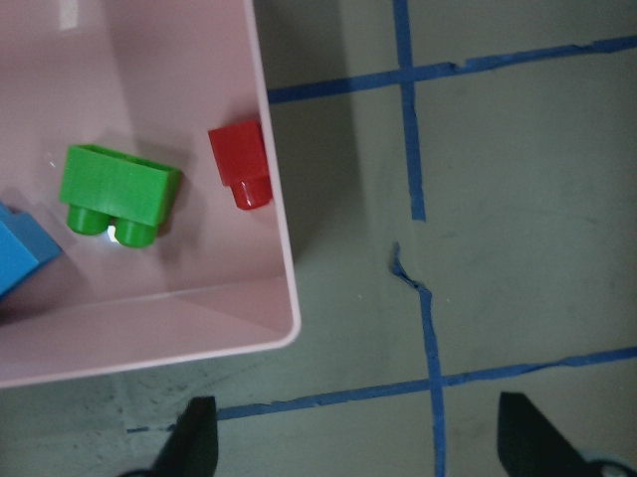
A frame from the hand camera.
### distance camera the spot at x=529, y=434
12.3 centimetres

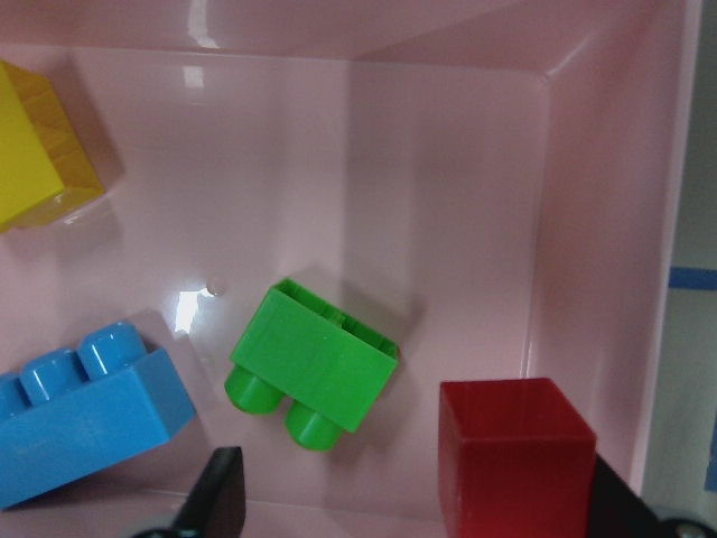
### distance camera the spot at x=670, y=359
25.1 centimetres

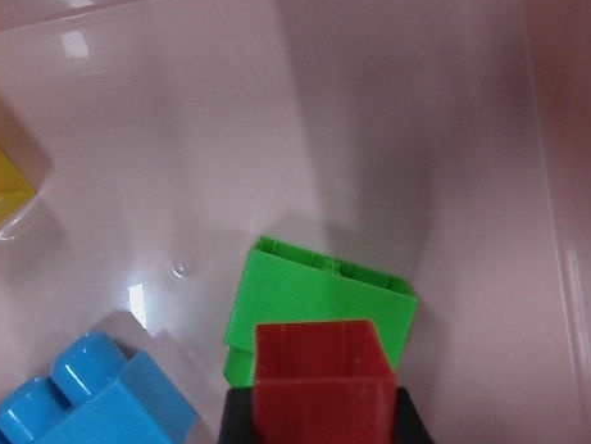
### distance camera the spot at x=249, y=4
24.0 centimetres

